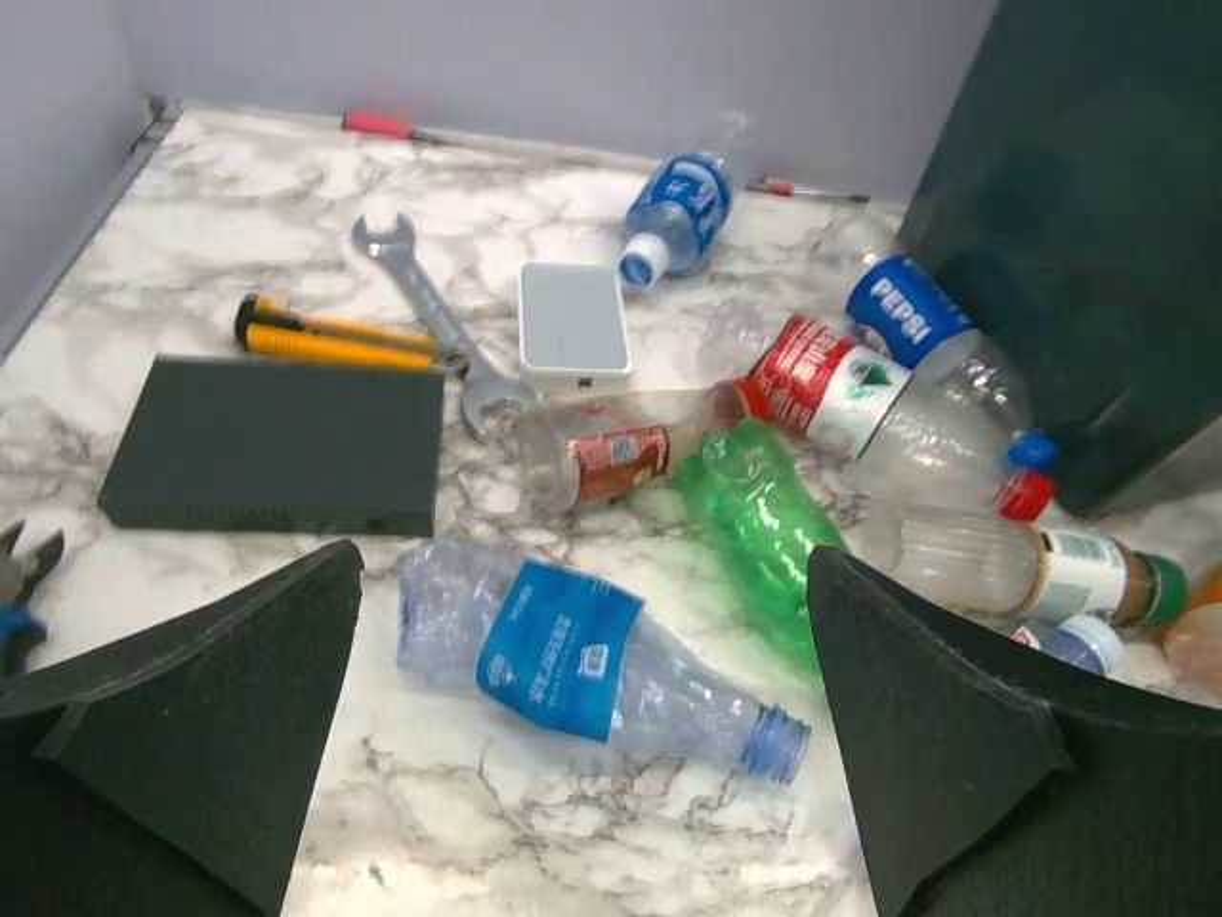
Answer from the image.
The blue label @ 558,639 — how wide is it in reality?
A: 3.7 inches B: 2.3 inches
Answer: B
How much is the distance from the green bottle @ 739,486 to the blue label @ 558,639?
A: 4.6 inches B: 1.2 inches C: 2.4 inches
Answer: A
